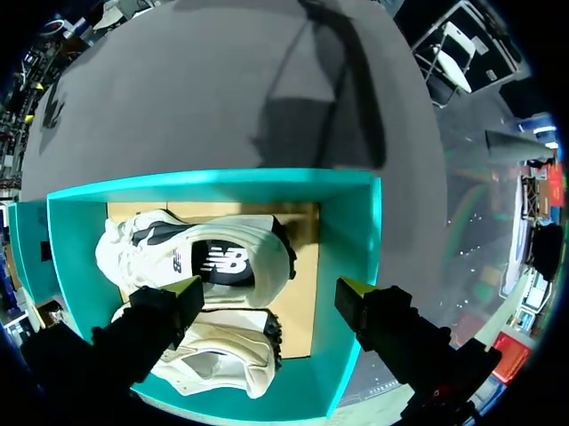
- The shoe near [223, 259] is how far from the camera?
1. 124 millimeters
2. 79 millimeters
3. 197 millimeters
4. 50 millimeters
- 3.
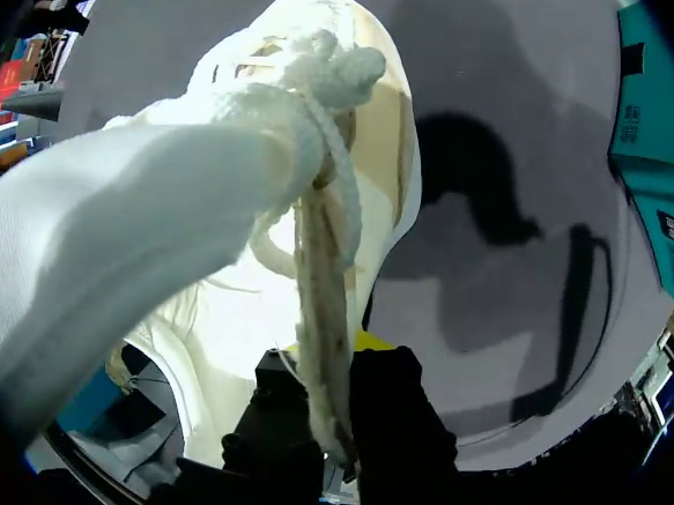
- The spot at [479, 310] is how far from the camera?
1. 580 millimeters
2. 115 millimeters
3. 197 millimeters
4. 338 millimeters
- 3.
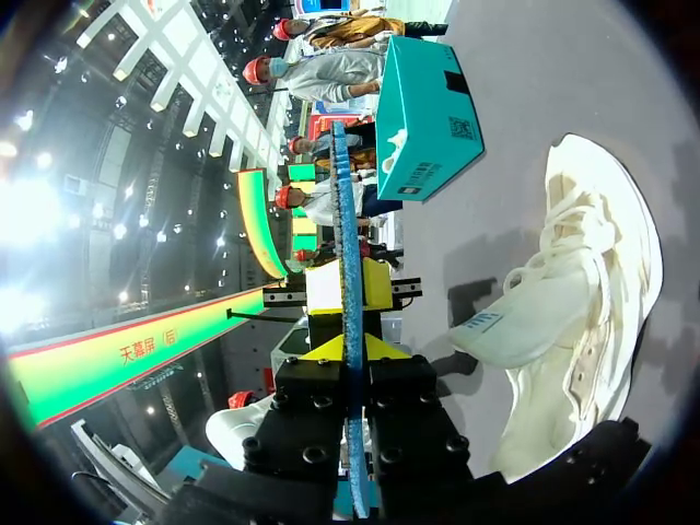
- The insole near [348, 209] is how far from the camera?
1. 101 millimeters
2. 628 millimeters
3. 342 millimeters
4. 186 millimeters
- 1.
